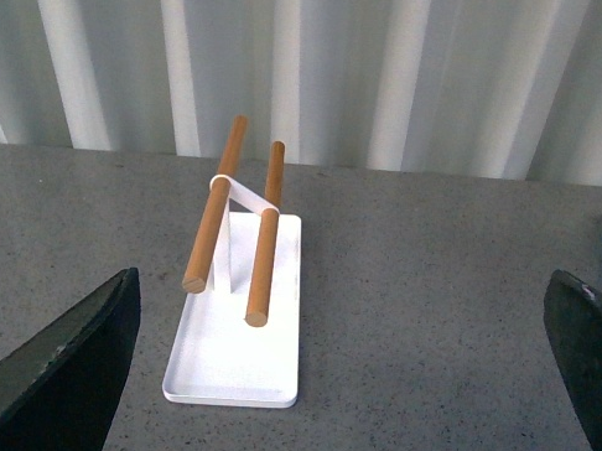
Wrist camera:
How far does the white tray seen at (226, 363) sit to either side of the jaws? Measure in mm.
left by 65
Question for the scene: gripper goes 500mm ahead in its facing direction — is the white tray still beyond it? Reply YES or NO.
NO.
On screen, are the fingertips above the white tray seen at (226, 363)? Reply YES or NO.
YES.
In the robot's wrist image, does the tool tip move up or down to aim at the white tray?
down
